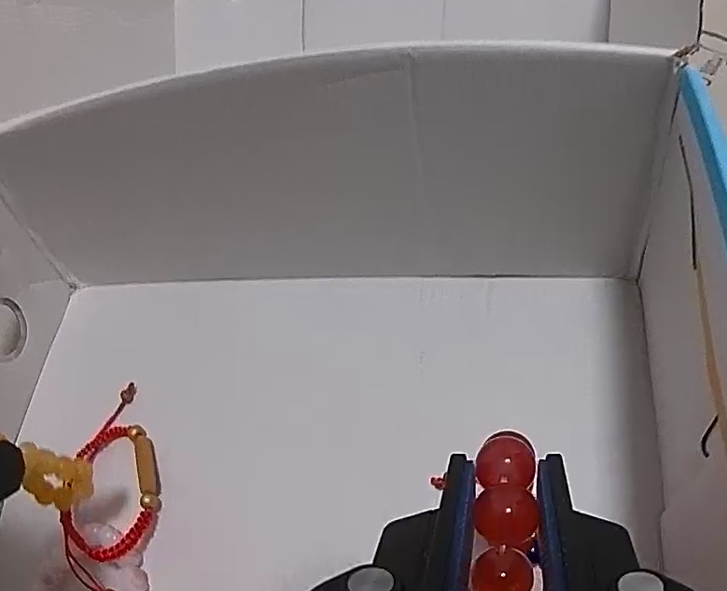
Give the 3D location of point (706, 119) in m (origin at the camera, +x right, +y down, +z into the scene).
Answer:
(0.097, -0.054, 0.141)

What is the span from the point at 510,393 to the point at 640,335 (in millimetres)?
64

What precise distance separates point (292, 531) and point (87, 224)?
193mm

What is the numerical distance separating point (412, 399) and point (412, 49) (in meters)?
0.138

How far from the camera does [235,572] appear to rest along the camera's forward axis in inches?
8.31

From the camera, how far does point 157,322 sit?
30.1cm

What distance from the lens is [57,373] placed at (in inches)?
11.82

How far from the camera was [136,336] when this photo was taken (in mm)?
299

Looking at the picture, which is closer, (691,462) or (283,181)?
(691,462)

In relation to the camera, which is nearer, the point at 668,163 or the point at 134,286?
the point at 668,163

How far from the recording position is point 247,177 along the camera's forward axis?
9.65 inches

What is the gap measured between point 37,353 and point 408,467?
233 millimetres

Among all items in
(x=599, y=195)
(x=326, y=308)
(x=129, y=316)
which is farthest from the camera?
(x=129, y=316)

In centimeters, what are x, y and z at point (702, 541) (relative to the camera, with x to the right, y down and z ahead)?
(9.3, 7.0, 13.1)

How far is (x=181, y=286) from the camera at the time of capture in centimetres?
31.2

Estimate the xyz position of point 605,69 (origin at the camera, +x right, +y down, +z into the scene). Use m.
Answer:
(0.077, -0.078, 0.171)

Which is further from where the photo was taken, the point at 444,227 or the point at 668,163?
the point at 444,227

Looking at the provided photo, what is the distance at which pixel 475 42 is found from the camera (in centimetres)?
18.0

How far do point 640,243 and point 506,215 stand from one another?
61 mm

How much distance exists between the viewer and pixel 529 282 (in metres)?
0.260

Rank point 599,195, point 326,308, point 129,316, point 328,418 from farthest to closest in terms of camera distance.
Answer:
point 129,316 > point 326,308 > point 328,418 > point 599,195

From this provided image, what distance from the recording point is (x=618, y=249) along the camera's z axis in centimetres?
23.5

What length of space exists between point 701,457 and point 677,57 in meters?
0.131
